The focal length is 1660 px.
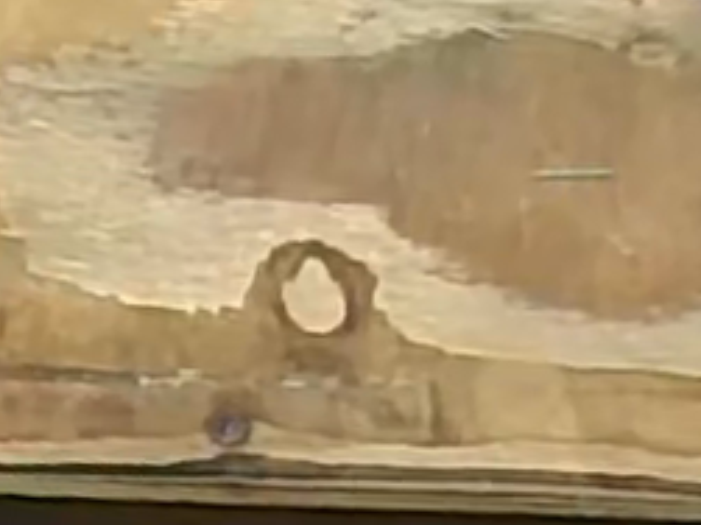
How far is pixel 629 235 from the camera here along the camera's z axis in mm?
383

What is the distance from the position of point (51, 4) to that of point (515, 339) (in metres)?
0.135

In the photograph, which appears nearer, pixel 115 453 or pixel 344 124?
pixel 115 453

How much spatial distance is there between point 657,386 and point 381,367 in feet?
0.189

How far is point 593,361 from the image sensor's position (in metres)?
0.364

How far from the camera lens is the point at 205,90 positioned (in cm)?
39.0

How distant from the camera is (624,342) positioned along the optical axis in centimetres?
36.9

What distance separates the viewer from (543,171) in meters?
0.391

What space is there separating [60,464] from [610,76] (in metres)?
0.162

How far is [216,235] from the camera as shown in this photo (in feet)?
1.211

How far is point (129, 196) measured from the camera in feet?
1.221

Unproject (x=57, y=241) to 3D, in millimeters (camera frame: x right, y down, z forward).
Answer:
(-64, -5, 363)

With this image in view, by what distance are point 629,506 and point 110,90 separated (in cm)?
14.7

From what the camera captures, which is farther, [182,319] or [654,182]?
[654,182]

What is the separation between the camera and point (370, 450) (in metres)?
0.348

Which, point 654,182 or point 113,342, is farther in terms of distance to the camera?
point 654,182

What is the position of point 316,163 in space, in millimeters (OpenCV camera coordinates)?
(-8, -23, 384)

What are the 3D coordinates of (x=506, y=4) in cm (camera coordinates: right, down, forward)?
(3.7, -6.2, 41.1)

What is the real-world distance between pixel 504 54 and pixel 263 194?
0.070 metres

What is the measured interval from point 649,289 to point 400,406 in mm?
64

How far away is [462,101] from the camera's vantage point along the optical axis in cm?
39.7
